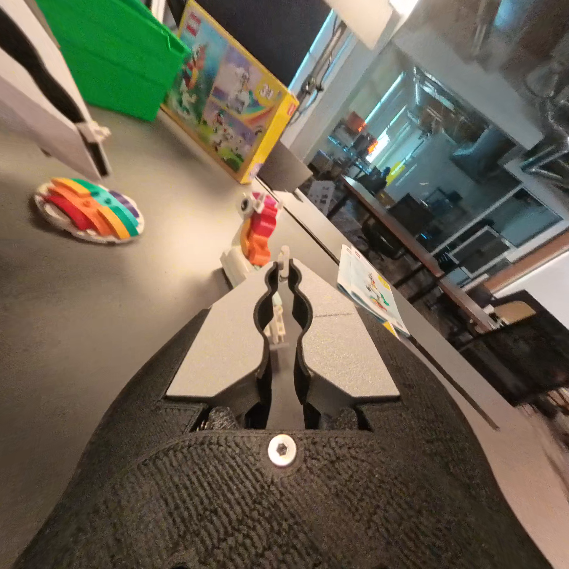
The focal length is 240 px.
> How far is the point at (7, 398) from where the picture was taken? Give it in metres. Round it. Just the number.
0.10
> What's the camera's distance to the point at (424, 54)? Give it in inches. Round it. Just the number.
146
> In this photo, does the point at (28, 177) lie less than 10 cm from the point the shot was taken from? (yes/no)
No.
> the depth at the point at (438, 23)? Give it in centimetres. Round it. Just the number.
356
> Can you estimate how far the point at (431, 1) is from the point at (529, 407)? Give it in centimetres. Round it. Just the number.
535
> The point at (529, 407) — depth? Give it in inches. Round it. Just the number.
94
